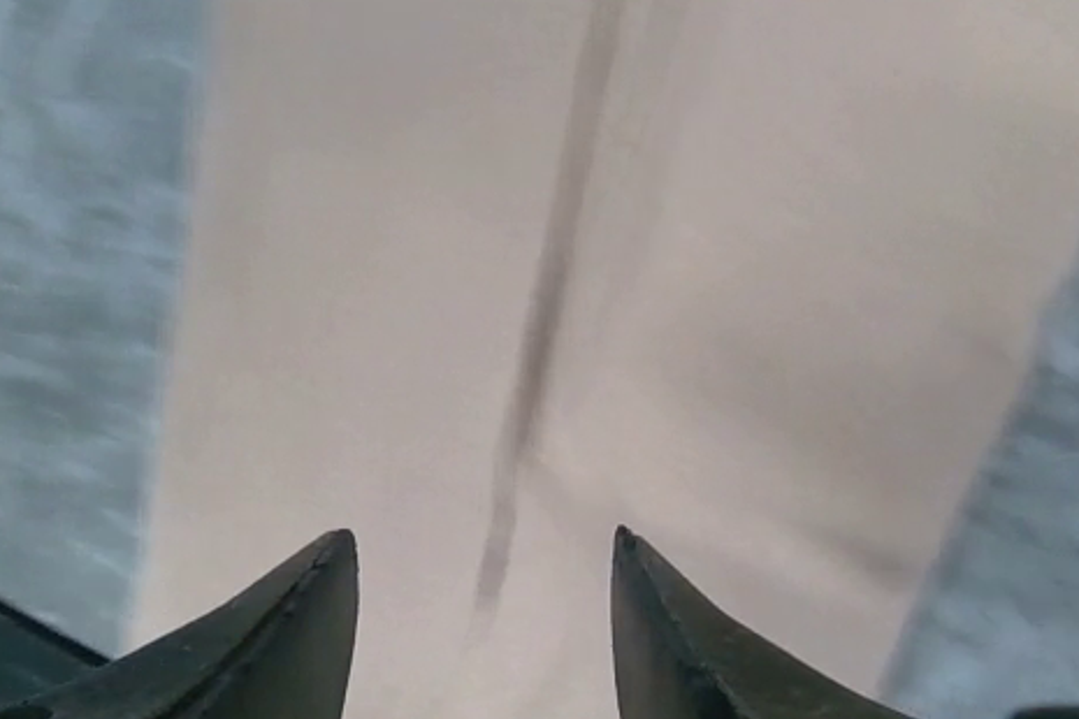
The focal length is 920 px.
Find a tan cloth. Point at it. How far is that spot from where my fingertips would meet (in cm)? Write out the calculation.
Where the fingertips would meet: at (480, 556), depth ≈ 14.9 cm
Tan cloth: at (862, 105), depth ≈ 21.0 cm
Forward = object depth − fingertip depth = 21.0 − 14.9 = 6.1 cm
Right of the fingertips ≈ 8.6 cm
Down from the fingertips ≈ -9.7 cm
Straight-line distance = √(forward² + right² + down²) = √(6.1² + 8.6² + (-9.7)²) = 14.3 cm
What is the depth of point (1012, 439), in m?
0.215
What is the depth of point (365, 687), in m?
0.289
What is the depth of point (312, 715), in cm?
11.7
